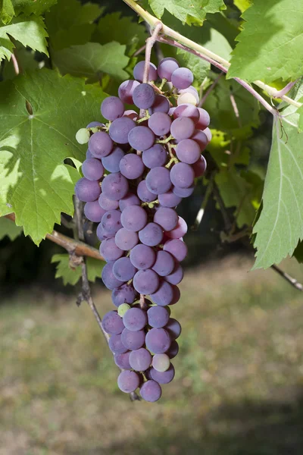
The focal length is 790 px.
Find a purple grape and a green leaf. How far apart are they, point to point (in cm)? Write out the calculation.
Purple grape: at (115, 186), depth: about 48.3 cm
Green leaf: at (93, 60), depth: about 65.0 cm
Gap in the image plane: about 11.5 cm
Depth gap = 65.0 - 48.3 = 16.7 cm
Distance = sqrt(gap in the image plane^2 + depth gap^2) = sqrt(11.5^2 + 16.7^2) = 20.3 cm
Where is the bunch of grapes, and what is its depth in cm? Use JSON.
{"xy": [142, 212], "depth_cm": 49.0}
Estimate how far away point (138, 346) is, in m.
0.510
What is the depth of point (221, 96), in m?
0.788
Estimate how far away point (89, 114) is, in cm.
57.1
